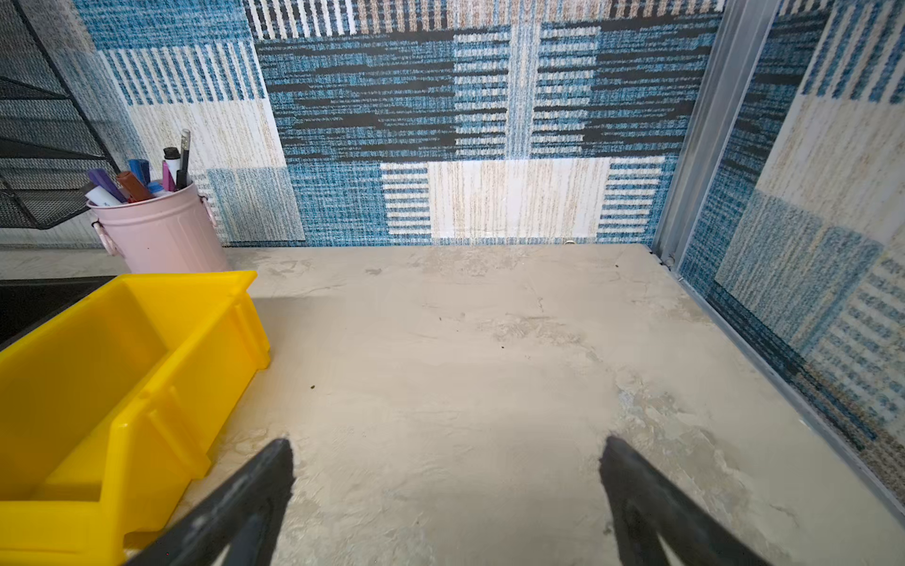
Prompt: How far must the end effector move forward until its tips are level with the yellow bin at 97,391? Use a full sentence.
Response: To be level with the yellow bin at 97,391, the gripper must still advance 4.9 inches.

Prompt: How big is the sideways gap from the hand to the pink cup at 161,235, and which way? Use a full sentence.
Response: The left-right offset of the pink cup at 161,235 with respect to the end effector is 12.0 inches to the left.

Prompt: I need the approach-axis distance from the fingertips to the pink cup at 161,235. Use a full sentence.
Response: The pink cup at 161,235 lies ahead of the gripper tips, along the gripper axis, by 10.5 inches.

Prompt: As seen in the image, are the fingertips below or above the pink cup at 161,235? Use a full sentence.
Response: In the image, the fingertips are below the pink cup at 161,235.

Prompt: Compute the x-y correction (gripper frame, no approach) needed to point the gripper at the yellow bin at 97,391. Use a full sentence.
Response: In gripper coordinates, pointing the fingers straight at the yellow bin at 97,391 calls for a shift of 10.6 inches to the left and 3.8 inches down.

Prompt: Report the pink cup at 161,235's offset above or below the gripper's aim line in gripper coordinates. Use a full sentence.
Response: The TCP, moving up or down in the tool frame to center on the pink cup at 161,235, needs to go 1.1 inches down.

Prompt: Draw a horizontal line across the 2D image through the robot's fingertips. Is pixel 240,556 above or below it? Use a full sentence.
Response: In the 2D image, pixel 240,556 is below the robot's fingertips.

